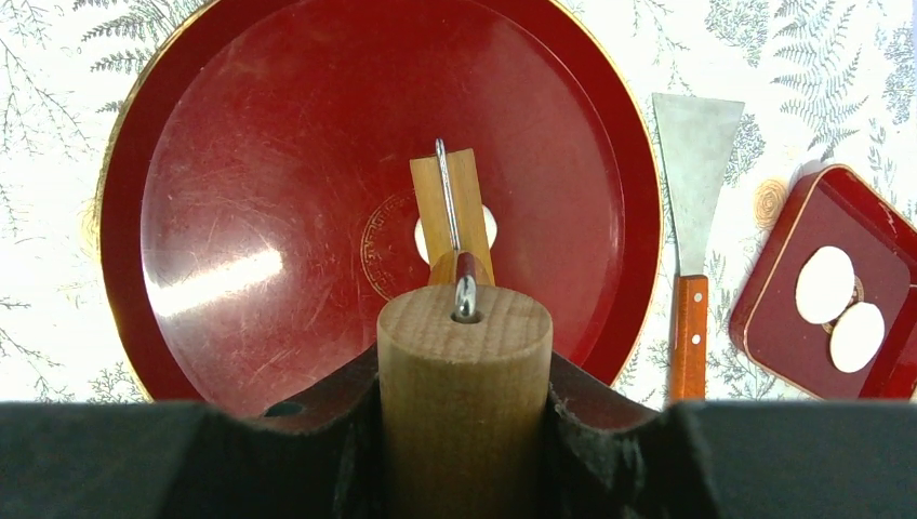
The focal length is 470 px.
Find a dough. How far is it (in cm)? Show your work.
Position in the image: (826, 275)
Endpoints: (811, 322), (838, 249)
Span in the image = √((838 - 811)² + (322 - 249)²) = 78 px
Actual span ≈ 6.6 cm
Depth = focal length × actual span / span in the image = 470 × 6.6 / 78 = 39.8 cm
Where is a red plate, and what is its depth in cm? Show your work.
Position in the image: (297, 94)
Endpoints: (102, 207), (660, 207)
Span in the image = 660 - 102 = 558 px
Actual span ≈ 30.1 cm
Depth = focal length × actual span / span in the image = 470 × 30.1 / 558 = 25.4 cm
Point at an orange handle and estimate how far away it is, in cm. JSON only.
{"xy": [692, 289], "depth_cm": 33.1}
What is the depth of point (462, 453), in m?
0.08
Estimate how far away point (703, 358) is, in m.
0.34
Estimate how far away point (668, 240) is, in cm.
33.4
